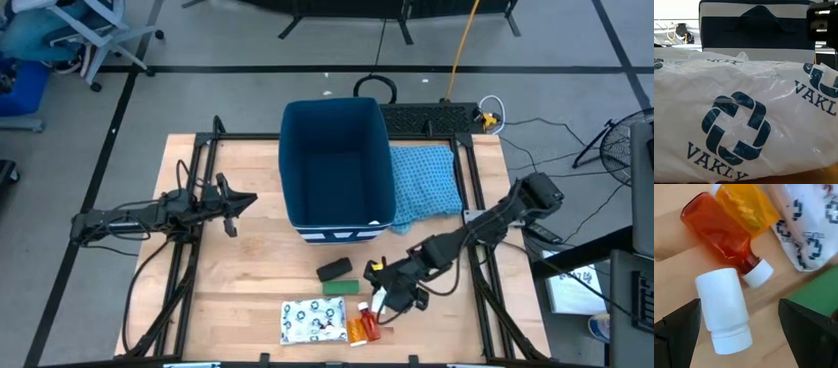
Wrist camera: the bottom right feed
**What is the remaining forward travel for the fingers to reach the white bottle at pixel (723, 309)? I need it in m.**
0.029

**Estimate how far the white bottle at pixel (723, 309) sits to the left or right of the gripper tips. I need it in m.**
left 0.010

